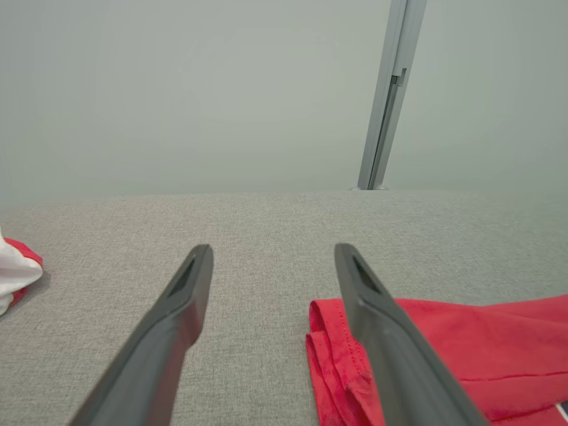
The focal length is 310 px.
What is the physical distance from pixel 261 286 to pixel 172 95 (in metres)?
0.514

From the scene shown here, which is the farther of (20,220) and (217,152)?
(217,152)

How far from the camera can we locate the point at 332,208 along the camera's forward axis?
1.248 ft

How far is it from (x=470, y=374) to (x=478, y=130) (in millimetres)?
716

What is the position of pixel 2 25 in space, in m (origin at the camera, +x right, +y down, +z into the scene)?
(-0.495, -0.332, 0.523)

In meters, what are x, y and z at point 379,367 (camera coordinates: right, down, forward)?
(0.022, 0.036, 0.069)

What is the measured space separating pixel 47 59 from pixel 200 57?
0.278 m

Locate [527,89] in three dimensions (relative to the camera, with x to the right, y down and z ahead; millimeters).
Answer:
(545, -278, 685)

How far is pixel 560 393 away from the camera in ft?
0.538

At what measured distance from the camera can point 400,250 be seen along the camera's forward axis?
29.4 cm

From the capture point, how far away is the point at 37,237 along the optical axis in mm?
306

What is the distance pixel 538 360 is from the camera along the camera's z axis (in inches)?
7.03

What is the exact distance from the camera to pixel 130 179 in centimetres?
68.7

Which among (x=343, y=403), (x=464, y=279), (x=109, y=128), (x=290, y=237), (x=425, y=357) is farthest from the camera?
(x=109, y=128)

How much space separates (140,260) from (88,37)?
507 mm

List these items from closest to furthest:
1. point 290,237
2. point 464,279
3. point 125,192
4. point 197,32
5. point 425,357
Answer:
point 425,357
point 464,279
point 290,237
point 197,32
point 125,192

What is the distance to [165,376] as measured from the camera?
65mm

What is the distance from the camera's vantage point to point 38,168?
65.0 centimetres

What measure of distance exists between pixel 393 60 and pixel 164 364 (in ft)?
2.337

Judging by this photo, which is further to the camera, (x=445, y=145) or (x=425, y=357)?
(x=445, y=145)

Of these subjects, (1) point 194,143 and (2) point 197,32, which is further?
(1) point 194,143

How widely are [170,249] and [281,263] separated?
0.107 meters

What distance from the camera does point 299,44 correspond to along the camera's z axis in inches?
23.61
